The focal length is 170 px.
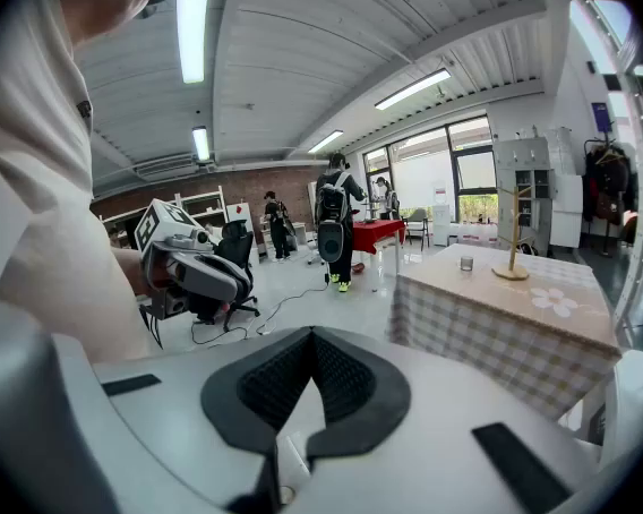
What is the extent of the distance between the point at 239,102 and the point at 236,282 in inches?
123.17

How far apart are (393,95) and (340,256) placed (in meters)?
2.422

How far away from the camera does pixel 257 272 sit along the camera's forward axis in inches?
139.75

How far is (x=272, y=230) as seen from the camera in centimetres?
363.4

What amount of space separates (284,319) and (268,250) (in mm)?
3005

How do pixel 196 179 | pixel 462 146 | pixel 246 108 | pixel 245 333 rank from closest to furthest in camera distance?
pixel 245 333
pixel 246 108
pixel 462 146
pixel 196 179

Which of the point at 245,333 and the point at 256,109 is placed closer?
the point at 245,333

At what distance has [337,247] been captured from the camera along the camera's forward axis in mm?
2000

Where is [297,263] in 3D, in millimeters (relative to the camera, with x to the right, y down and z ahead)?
(-537, 140, 3751)

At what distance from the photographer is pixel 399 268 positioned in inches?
92.71

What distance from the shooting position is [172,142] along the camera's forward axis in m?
2.224

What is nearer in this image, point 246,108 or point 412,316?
point 412,316

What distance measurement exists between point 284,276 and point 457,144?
183.11 inches

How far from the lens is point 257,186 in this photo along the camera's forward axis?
4485 millimetres

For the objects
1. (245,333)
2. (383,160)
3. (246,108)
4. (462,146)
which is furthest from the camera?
(383,160)

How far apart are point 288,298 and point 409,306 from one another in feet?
6.096

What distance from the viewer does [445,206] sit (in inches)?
118.17

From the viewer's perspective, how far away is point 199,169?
11.302ft

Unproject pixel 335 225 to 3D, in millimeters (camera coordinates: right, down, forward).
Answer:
(164, -359, 1949)

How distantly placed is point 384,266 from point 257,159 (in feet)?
14.541

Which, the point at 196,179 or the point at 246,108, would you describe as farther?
the point at 196,179

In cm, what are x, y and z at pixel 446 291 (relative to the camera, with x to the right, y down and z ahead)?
(44.5, 12.8, 53.6)

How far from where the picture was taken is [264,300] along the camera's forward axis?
2.329 metres
